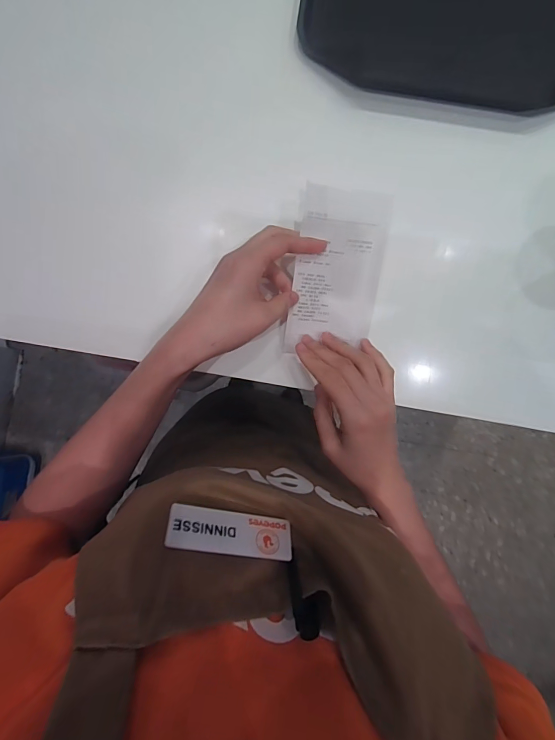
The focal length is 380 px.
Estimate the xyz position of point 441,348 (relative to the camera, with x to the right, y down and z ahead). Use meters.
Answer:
(0.181, -0.024, 0.413)

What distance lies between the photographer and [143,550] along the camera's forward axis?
205 millimetres

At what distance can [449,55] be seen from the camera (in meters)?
0.37

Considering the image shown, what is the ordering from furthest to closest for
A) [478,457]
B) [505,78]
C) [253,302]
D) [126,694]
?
[478,457] > [505,78] > [253,302] > [126,694]

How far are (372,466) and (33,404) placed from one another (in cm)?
142.3

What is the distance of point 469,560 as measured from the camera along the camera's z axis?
1433 mm

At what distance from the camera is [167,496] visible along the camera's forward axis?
8.93 inches

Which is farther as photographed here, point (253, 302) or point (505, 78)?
point (505, 78)

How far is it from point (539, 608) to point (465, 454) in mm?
685

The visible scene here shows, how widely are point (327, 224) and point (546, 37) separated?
0.29m

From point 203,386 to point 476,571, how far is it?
1458 millimetres

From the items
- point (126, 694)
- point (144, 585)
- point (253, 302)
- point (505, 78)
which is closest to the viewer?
point (126, 694)

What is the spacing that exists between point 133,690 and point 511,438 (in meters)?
1.56

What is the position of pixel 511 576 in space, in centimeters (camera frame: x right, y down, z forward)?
(90.5, 80.2, 145.5)

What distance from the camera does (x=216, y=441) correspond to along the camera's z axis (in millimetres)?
483

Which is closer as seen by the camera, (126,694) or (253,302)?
(126,694)

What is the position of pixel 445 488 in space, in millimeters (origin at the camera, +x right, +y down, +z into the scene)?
(631, 446, 1407)

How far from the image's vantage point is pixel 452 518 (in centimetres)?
140.6

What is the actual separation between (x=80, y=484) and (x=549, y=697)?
210.3cm

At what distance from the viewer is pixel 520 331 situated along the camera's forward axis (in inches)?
14.79

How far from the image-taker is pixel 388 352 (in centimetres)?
43.3

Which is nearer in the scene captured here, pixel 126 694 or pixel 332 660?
pixel 126 694

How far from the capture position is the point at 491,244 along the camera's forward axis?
0.38 m
